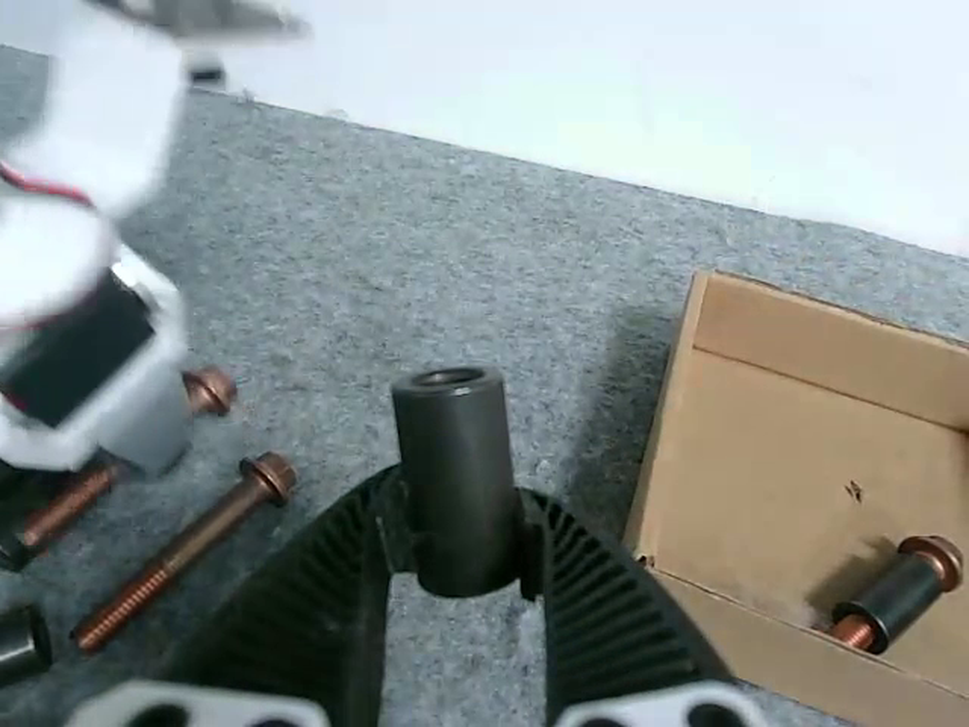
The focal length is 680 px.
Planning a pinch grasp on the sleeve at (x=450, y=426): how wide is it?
Around 1.7 cm
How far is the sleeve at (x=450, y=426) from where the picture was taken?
Around 10.3 cm
